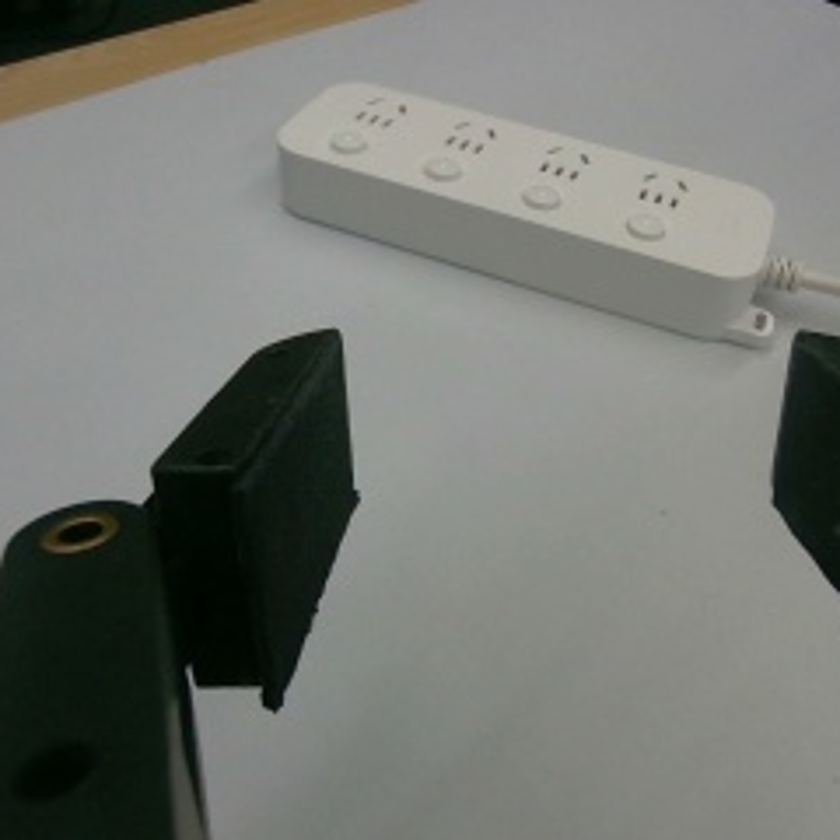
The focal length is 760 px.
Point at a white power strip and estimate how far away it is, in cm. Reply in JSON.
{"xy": [631, 236], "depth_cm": 28.9}
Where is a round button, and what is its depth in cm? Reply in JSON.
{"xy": [540, 197], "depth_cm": 29.7}
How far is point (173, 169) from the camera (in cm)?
34.8
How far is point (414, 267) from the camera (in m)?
0.315
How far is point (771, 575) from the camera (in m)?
0.233
